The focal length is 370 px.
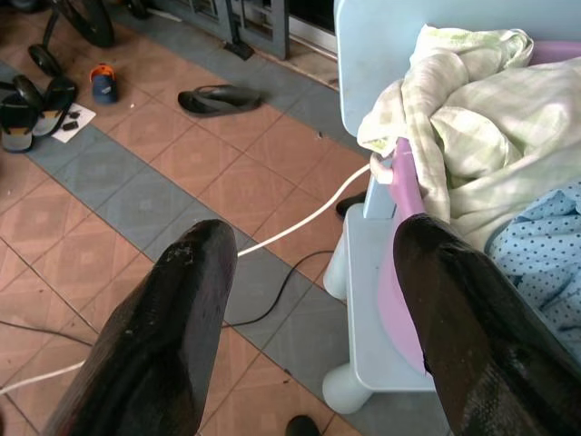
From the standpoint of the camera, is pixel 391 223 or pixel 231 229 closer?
pixel 231 229

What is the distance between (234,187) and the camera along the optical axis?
965 mm

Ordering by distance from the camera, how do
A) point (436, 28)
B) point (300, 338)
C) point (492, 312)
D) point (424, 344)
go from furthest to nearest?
point (300, 338)
point (436, 28)
point (424, 344)
point (492, 312)

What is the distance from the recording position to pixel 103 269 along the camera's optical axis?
887mm

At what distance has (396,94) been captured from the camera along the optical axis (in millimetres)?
300

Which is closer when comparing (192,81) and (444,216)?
(444,216)

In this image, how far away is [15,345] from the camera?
32.39 inches

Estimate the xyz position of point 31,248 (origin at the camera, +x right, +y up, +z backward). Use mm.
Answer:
(-662, -80, -912)

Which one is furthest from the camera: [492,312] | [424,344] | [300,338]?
[300,338]

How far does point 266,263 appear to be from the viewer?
88.1cm

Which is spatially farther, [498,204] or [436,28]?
[436,28]

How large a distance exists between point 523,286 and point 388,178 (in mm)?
125

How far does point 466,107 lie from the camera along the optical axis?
11.09 inches

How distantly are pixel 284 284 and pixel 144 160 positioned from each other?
52.2 centimetres

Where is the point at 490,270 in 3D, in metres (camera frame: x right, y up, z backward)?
(0.038, -0.010, -0.070)

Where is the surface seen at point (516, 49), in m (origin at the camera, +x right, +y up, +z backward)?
(0.194, 0.145, -0.314)

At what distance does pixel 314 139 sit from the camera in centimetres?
101.9

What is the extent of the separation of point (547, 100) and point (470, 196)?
84mm

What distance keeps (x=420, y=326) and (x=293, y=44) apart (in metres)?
1.225

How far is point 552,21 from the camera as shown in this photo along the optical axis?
1.092 feet

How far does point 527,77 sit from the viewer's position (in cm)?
28.9

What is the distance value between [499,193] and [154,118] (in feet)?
3.311

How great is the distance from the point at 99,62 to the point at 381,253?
111.4cm
